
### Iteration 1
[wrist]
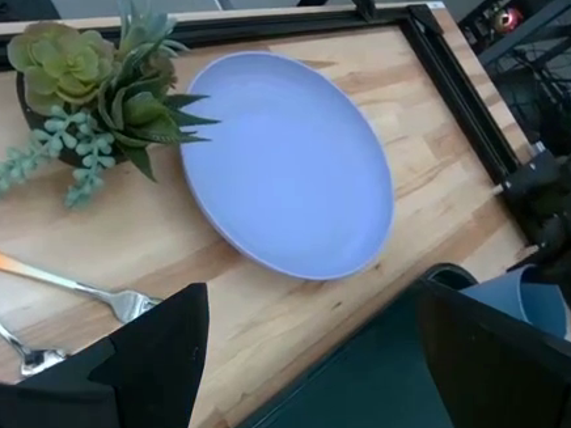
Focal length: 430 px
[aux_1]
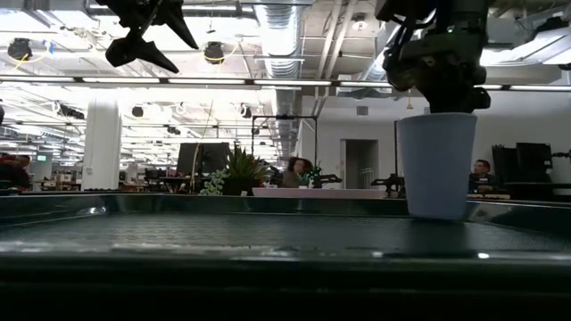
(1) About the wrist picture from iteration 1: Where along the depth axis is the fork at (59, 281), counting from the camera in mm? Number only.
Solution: 300
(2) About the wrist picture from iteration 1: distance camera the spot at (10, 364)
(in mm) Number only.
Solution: 267

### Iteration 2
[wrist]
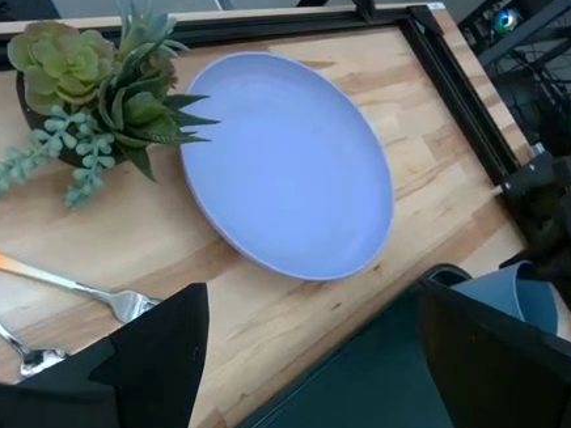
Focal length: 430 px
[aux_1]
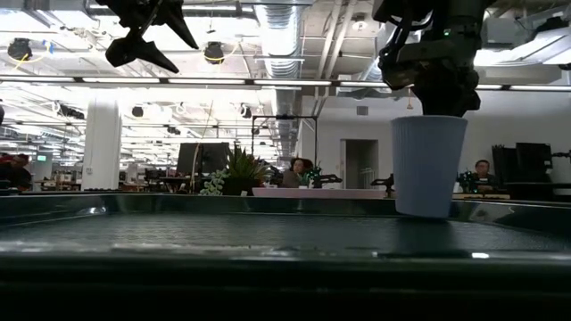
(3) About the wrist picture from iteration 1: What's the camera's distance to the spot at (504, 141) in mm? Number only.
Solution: 718
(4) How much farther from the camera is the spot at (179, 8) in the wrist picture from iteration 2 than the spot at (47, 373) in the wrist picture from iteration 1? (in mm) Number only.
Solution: 1581
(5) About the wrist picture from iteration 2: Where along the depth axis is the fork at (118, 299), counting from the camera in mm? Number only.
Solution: 317
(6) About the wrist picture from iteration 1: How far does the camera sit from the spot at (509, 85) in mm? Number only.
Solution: 2314
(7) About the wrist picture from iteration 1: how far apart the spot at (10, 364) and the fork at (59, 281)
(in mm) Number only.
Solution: 62
